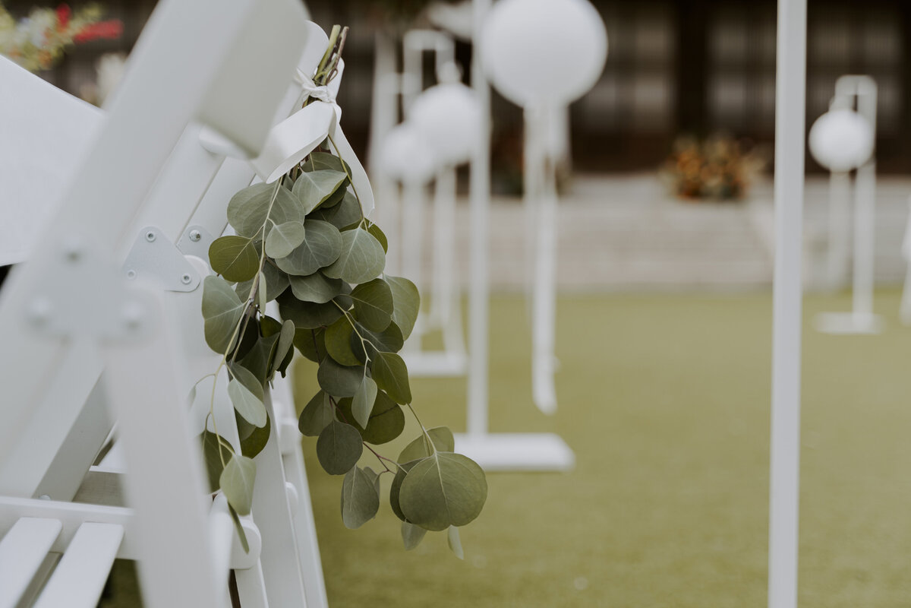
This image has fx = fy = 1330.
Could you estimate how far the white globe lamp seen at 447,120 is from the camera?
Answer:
376.9 centimetres
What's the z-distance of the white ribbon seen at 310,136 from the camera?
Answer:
102.5 centimetres
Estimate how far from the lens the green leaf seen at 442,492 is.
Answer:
100.3 centimetres
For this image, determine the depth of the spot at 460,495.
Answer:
100.1 centimetres
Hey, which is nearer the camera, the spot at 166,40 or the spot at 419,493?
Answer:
the spot at 166,40
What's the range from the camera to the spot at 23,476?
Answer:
96.5 centimetres
